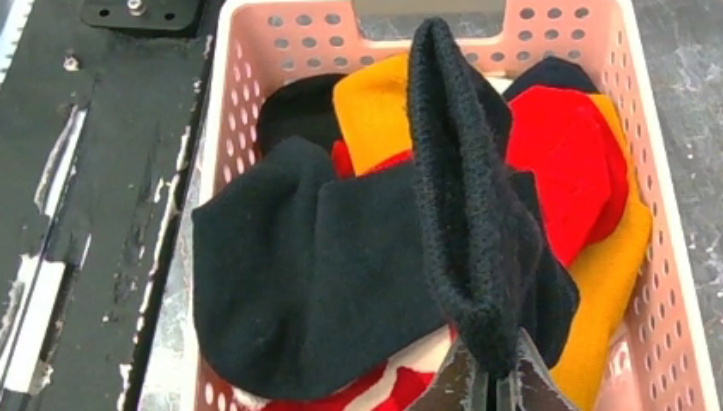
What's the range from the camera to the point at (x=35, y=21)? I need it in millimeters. 514 mm.
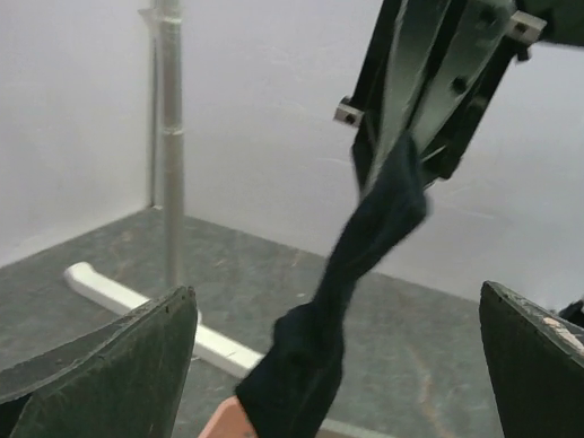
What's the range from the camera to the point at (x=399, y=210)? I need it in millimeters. 174 mm.
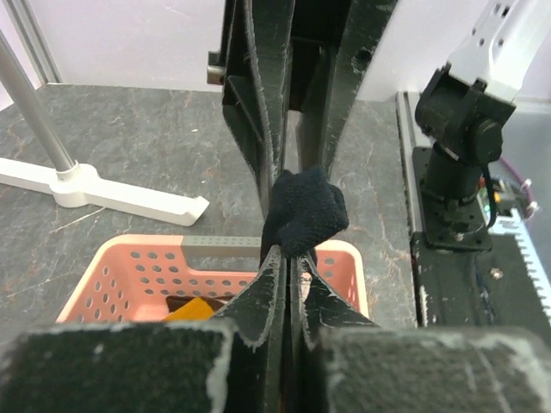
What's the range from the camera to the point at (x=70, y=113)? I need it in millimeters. 679 mm.
